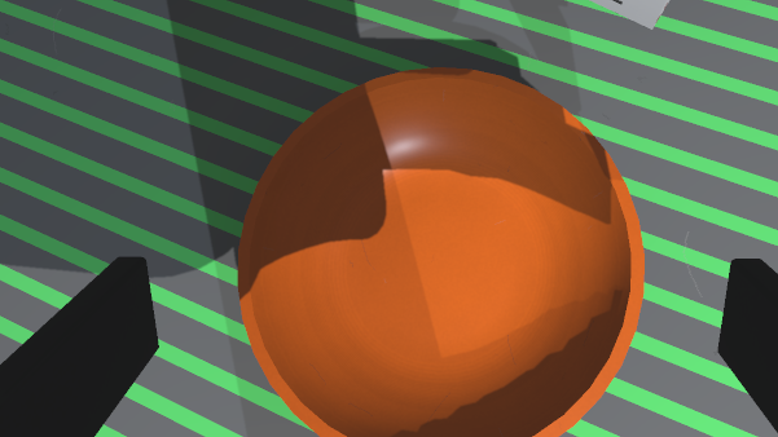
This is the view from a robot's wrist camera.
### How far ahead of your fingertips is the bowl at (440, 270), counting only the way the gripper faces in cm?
6.0cm

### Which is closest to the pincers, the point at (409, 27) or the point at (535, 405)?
the point at (535, 405)

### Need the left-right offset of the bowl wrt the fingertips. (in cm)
0.2cm right

